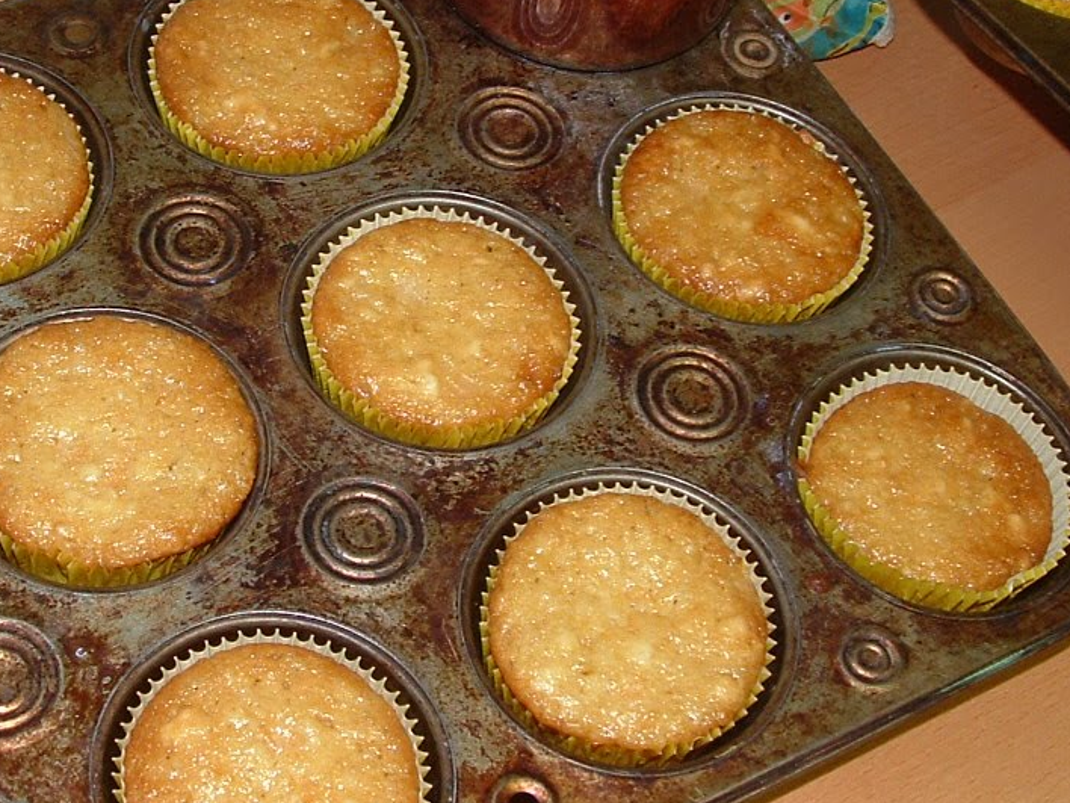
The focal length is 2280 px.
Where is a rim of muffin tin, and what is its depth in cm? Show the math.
Pixel: (304, 635)
Opposite edges: (100, 720), (455, 802)
Size in pixels = √((455 - 100)² + (802 - 720)²) = 364 px
Actual size ≈ 7.5 cm
Depth = focal length × actual size / size in pixels = 2280 × 7.5 / 364 = 47.0 cm
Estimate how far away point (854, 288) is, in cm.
53.2
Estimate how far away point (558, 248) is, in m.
0.531
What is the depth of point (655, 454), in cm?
50.4
